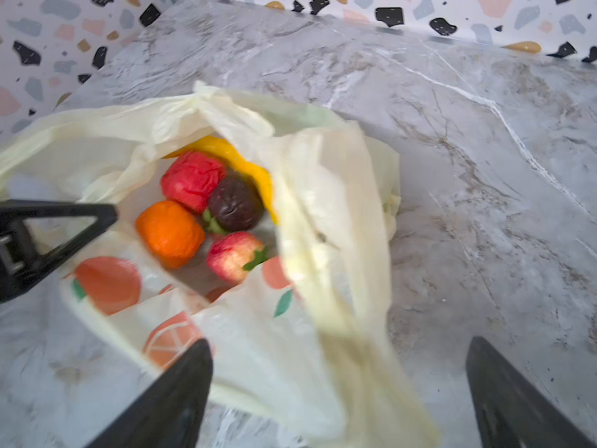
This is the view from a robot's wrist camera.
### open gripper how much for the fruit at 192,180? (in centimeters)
5.4 cm

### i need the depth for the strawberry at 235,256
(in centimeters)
30.7 cm

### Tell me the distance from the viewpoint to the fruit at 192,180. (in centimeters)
34.1 cm

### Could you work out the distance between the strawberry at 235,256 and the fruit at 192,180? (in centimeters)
10.0 cm

